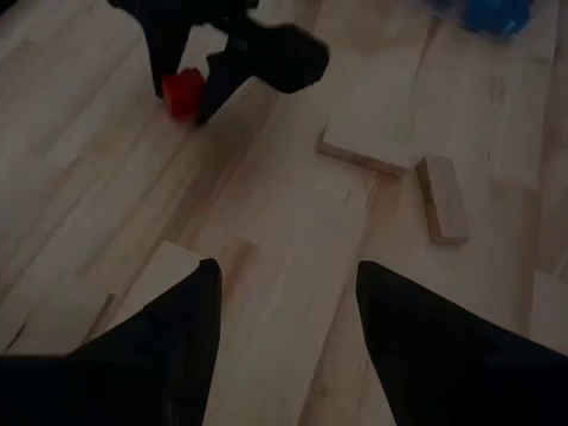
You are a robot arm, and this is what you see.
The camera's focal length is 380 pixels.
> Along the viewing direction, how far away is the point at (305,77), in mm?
262 mm
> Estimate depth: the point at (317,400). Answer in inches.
9.6 in
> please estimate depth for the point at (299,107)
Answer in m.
0.352 m
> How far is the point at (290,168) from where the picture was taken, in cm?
32.0 cm
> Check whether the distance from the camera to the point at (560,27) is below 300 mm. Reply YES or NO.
NO
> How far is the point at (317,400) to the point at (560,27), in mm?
509 mm
